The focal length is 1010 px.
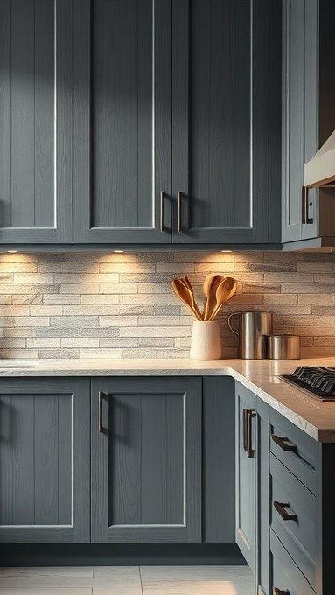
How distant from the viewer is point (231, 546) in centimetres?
440

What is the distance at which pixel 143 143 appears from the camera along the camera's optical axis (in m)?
4.43

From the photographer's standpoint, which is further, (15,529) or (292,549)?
(15,529)

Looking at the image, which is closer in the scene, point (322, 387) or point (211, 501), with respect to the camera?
point (322, 387)

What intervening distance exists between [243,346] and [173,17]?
1.51 meters

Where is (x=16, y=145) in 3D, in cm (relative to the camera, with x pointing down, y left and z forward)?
(-66, 66, 443)

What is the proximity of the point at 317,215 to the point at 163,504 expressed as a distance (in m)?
1.47

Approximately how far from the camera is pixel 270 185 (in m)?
4.45

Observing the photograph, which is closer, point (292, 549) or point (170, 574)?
point (292, 549)

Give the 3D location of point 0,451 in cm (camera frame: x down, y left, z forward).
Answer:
(65, 71, 431)

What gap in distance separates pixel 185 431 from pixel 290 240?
93 centimetres

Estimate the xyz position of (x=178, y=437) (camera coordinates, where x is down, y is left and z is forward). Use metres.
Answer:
(0.60, -0.05, 4.34)

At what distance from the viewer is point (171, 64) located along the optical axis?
4.41 meters

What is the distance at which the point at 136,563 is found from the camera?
4.41m

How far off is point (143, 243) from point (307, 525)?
2038 mm

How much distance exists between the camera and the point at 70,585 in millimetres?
4117

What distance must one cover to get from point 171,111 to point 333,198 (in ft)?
3.61

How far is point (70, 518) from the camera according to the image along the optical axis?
4.33m

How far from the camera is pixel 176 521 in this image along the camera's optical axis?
4350 millimetres

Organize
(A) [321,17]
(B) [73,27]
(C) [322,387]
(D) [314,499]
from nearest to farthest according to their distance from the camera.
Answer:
(D) [314,499], (C) [322,387], (A) [321,17], (B) [73,27]

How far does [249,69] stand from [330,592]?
262 cm

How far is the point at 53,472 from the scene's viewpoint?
4.32 meters

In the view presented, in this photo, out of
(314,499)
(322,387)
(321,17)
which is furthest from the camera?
(321,17)
